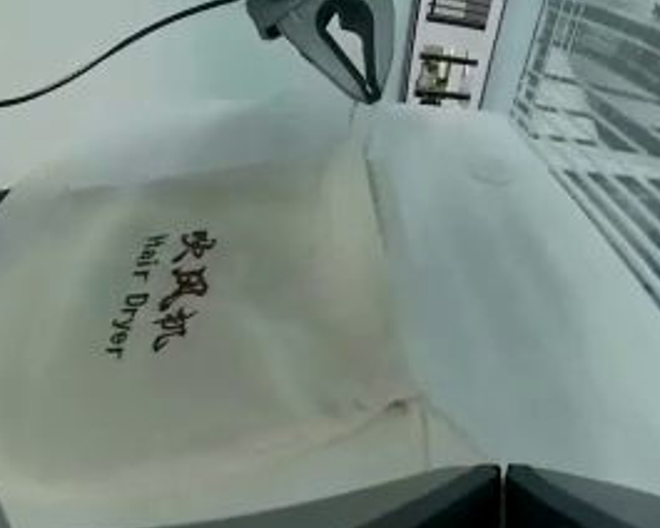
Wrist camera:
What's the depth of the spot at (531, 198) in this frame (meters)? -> 0.354 meters
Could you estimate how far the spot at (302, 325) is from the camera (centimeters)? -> 25.0 centimeters
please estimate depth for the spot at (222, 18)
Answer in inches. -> 51.9 inches
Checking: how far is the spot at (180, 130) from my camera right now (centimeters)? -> 49.1 centimeters
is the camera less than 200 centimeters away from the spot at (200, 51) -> Yes
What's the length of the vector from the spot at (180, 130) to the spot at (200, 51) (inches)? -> 44.6 inches
